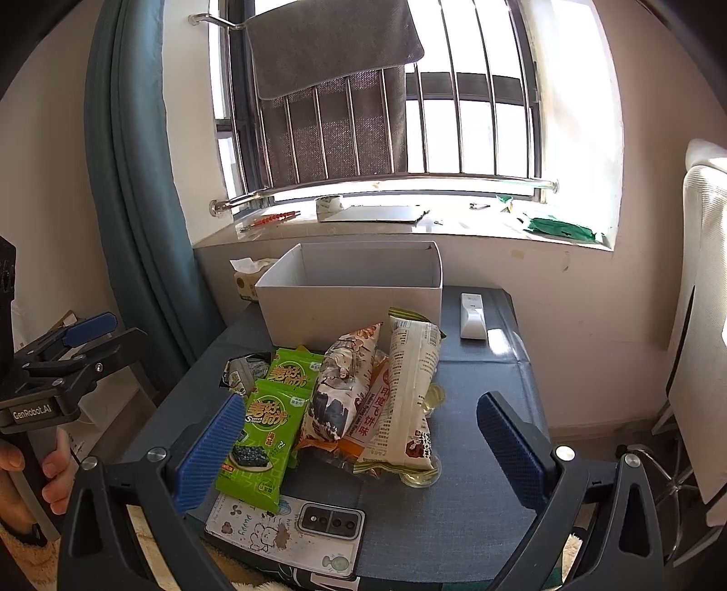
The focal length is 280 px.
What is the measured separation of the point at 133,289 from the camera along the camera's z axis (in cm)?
65.7

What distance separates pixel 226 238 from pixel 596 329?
1115 mm

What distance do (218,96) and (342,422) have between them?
127.8 cm

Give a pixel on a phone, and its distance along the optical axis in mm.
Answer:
(291, 528), 209 mm

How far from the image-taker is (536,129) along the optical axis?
72.2cm

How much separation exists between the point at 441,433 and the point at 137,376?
1140 millimetres

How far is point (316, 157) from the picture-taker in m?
0.958

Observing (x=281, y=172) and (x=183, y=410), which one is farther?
(x=281, y=172)

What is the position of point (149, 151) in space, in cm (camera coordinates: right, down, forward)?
(-55.3, -43.2, 49.1)

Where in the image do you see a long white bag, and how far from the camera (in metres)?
(411, 387), 0.255 metres

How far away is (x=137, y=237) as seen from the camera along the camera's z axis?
1.909 ft

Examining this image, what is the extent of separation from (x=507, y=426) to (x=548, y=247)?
59.6 cm

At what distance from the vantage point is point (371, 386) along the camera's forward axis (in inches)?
12.68

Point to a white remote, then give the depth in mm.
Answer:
(473, 316), 450 mm

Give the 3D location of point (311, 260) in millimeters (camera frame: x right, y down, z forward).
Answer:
(-102, -118, 603)

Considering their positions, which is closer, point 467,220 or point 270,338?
point 270,338

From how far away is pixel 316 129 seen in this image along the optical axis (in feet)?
2.922

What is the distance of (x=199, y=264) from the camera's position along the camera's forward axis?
0.774 m

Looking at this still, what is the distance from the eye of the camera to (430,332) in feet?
0.984

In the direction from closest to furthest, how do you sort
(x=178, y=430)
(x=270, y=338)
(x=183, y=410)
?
1. (x=178, y=430)
2. (x=183, y=410)
3. (x=270, y=338)
